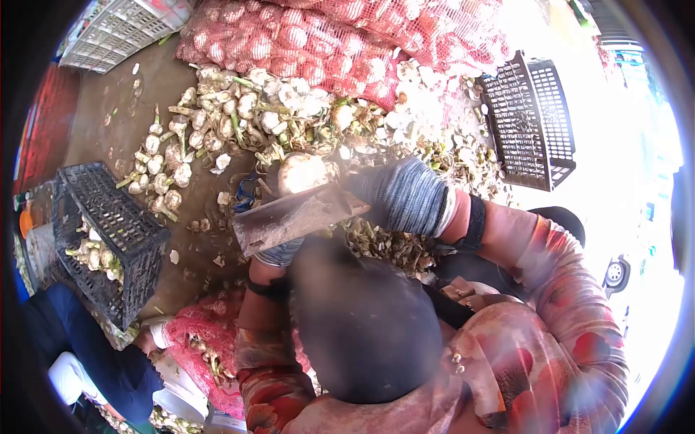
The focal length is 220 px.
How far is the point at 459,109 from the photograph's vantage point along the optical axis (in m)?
0.561

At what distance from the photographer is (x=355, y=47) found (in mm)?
330

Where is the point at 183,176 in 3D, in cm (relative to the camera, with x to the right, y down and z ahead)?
(-40.3, -10.8, 42.3)

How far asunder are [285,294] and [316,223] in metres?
0.119

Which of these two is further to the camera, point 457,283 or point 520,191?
point 520,191

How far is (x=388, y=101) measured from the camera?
458 mm

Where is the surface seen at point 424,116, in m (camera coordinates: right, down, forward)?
(0.192, -0.267, 0.497)

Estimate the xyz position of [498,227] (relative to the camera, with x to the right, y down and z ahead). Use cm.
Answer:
(17.8, 0.7, 22.3)

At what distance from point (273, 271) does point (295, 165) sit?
14.2 centimetres

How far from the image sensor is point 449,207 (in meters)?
0.237

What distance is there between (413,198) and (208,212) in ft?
1.682

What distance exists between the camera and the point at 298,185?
0.859ft

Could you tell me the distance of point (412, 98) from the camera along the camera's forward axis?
46.0 centimetres

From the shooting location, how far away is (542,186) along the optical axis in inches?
18.63

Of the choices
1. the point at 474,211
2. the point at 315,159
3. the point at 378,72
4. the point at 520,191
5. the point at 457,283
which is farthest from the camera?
the point at 520,191

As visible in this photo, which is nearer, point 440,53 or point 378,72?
point 440,53

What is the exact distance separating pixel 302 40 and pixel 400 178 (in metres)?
0.320

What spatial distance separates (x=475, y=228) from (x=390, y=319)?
0.511 feet

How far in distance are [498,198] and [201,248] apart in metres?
0.954

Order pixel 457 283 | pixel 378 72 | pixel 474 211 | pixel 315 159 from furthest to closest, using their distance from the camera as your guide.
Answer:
pixel 378 72 > pixel 457 283 > pixel 315 159 > pixel 474 211

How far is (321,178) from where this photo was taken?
0.271 meters

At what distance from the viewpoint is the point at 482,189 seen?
0.616 metres
